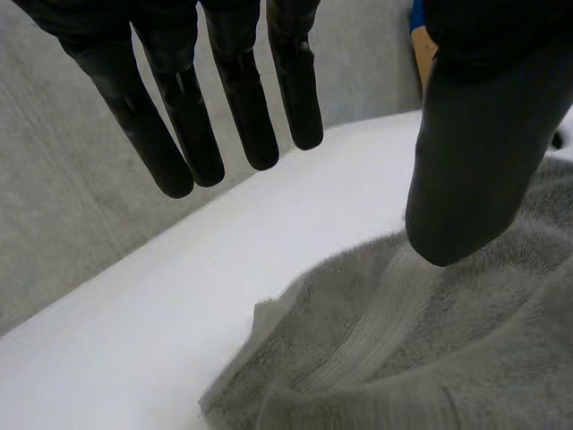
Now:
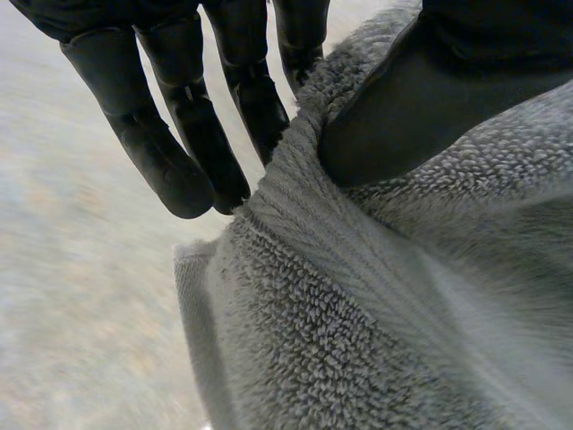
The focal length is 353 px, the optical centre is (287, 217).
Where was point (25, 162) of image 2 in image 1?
out of view
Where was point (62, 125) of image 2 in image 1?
out of view
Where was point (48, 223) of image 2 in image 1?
out of view
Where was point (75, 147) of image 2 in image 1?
out of view
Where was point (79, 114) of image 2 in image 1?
out of view
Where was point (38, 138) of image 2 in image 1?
out of view
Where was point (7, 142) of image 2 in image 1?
out of view
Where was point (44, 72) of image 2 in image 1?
out of view
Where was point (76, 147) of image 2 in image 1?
out of view
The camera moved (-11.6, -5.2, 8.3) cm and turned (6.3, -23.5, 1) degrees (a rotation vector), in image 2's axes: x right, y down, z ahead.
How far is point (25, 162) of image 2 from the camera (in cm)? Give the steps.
Same point in image 1: out of view, so can't triangulate
Estimated depth ≈ 50.1 cm
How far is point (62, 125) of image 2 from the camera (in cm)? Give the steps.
Same point in image 1: out of view, so can't triangulate
Estimated depth ≈ 51.6 cm
